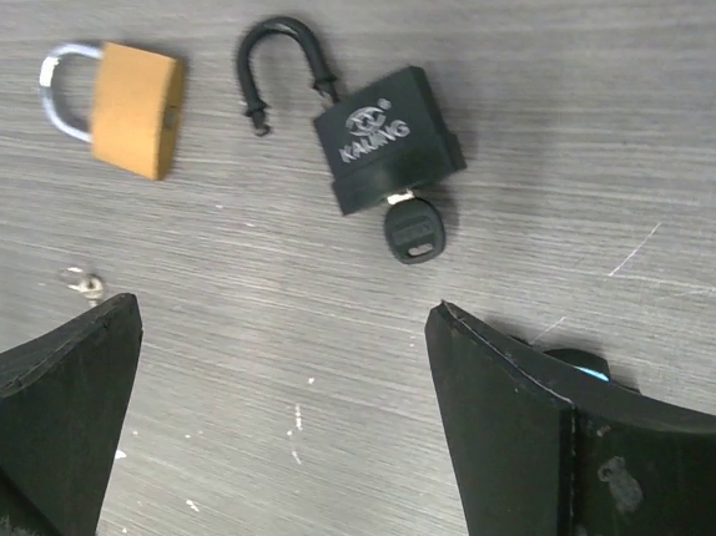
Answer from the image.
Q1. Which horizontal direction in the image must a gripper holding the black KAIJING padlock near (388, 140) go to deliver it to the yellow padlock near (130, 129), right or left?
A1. left

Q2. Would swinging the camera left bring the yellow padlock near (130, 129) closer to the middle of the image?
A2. yes

